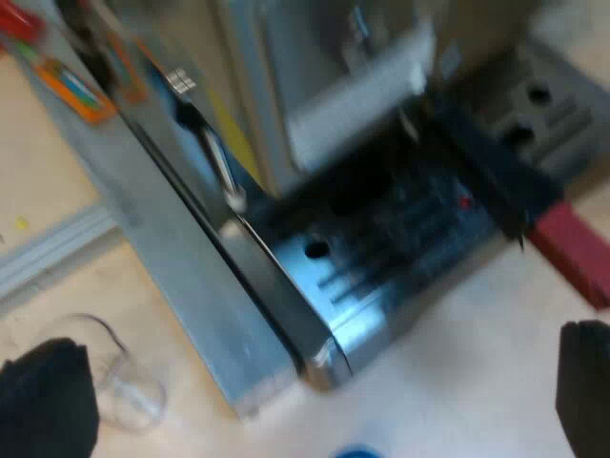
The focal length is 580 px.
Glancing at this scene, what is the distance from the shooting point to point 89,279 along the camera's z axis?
0.48 m

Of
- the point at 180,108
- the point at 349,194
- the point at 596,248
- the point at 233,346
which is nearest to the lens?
the point at 596,248

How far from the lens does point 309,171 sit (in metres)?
0.23

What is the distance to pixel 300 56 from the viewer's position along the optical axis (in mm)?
183

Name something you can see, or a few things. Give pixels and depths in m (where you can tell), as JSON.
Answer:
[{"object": "clear measuring glass", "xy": [124, 382]}, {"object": "espresso machine", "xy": [324, 86], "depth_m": 0.200}, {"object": "orange label", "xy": [71, 86], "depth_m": 0.486}]

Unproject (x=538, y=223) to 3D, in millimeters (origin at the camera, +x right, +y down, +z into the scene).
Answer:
(98, -9, 253)

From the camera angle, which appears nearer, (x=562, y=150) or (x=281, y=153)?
(x=281, y=153)

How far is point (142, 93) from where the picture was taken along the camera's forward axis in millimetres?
486

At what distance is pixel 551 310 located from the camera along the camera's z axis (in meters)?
0.44

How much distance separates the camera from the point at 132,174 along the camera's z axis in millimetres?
460

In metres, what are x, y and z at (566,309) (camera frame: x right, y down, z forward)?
(0.192, 0.050, 0.440)

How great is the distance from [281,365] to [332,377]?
3.7cm

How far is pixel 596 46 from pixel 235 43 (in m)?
0.50

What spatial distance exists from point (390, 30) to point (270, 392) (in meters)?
0.28

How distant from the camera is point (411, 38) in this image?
0.703ft

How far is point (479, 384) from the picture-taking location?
0.42 meters

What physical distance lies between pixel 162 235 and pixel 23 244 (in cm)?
12.3

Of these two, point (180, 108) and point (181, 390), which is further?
point (181, 390)
